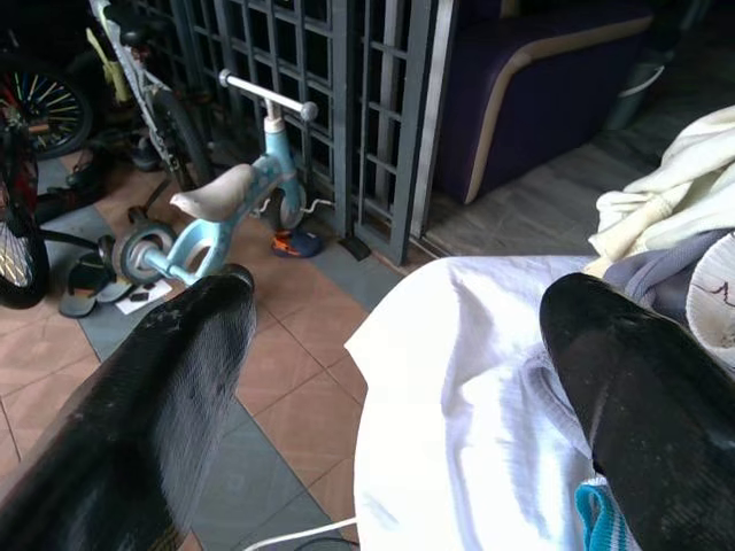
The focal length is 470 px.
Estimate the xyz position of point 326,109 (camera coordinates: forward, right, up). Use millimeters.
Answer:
(1245, -117, 440)

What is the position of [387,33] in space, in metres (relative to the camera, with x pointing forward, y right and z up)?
(1.014, 0.037, 0.525)

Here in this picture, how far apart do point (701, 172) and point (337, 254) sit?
3.613 ft

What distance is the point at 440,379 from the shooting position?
0.946 ft

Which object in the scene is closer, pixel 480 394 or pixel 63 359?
pixel 480 394

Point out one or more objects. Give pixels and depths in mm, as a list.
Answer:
- white cloth (461, 390): 274 mm

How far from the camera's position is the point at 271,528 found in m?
0.817

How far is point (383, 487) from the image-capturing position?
0.907ft

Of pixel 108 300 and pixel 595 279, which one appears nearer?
pixel 595 279

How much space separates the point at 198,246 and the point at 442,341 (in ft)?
3.233

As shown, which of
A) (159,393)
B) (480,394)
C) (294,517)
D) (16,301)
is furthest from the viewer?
(16,301)

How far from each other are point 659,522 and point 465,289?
0.935 feet

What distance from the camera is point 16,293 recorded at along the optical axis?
1.035 metres

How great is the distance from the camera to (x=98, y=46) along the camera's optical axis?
59.69 inches

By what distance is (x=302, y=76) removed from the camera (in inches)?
47.46

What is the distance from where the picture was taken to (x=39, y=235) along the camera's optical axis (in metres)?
1.133

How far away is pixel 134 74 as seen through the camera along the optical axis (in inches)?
53.72
